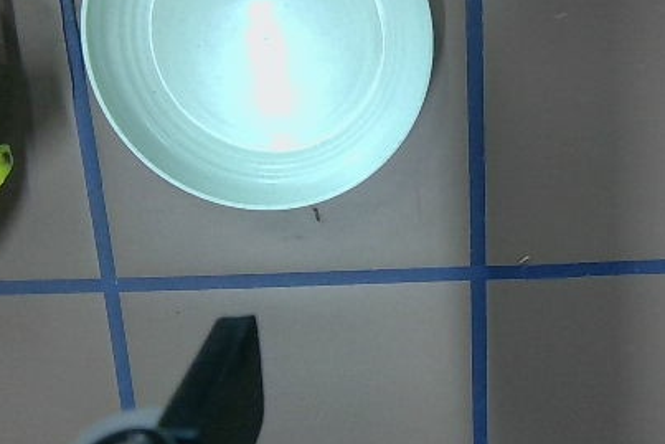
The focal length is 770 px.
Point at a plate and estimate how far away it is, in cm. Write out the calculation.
Location: (259, 27)
Edges: (81, 33), (431, 33)
Size in the image = 431 - 81 = 350 px
Real size ≈ 19.5 cm
Distance = focal length * real size / size in the image = 770 * 19.5 / 350 = 42.9 cm
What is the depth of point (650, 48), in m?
0.460
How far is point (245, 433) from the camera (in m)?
0.132
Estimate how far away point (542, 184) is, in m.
0.481
